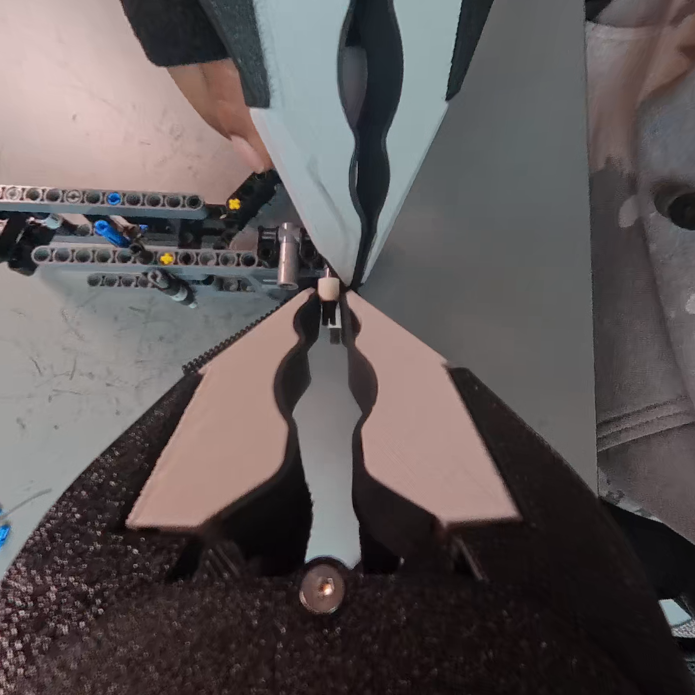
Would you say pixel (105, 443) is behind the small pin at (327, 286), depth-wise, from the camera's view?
Yes.
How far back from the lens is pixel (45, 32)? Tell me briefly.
Roughly 0.218 m.
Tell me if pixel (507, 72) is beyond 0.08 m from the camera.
Yes.
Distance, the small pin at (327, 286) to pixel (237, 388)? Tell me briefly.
Best guess: 0.057 m.
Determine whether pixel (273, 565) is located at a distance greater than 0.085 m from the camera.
Yes.
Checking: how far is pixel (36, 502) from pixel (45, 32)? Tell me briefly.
About 0.273 m apart.
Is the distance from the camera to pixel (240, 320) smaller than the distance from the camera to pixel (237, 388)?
No.
